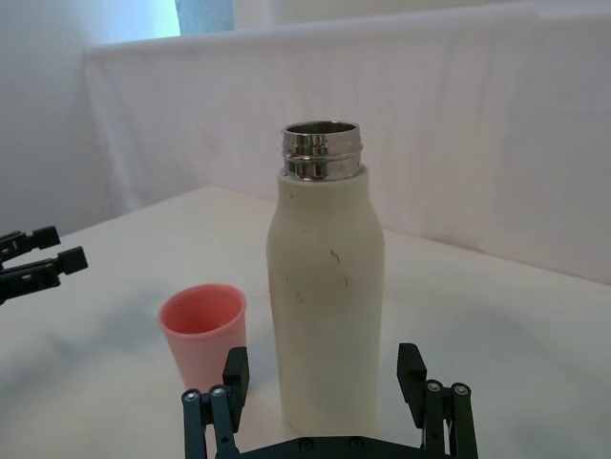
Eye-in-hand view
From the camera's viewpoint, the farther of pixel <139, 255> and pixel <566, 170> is pixel <139, 255>.
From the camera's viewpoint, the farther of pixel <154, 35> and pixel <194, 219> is pixel <154, 35>.
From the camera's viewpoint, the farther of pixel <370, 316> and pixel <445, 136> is pixel <445, 136>.
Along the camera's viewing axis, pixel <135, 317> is 42.4 centimetres out.
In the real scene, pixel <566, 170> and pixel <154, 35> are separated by 104.2 centimetres, point to point.
